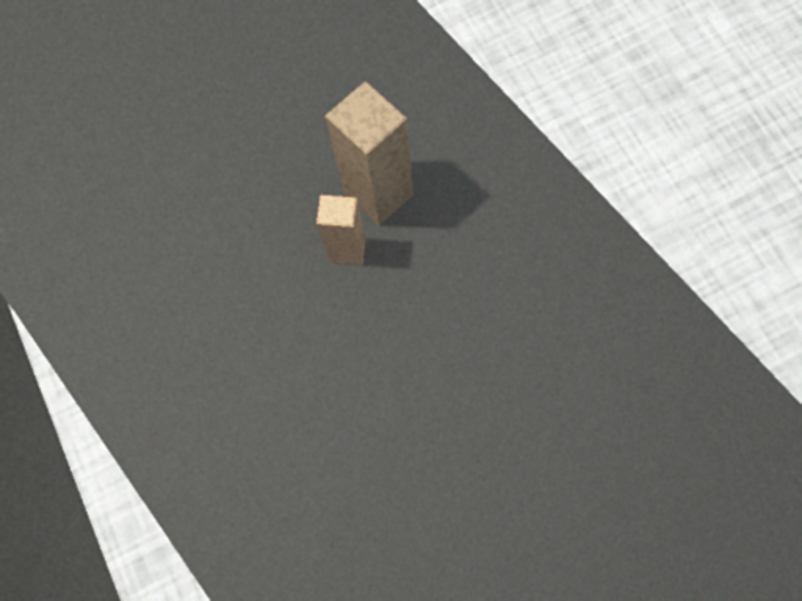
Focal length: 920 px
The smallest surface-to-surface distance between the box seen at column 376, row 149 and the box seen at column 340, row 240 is 0.010 m.
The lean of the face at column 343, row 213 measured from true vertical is 89 degrees.
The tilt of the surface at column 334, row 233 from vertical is 0 degrees.
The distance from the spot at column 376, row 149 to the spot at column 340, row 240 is 0.055 m.
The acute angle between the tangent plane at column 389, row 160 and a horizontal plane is 90 degrees.
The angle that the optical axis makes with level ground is 72 degrees.
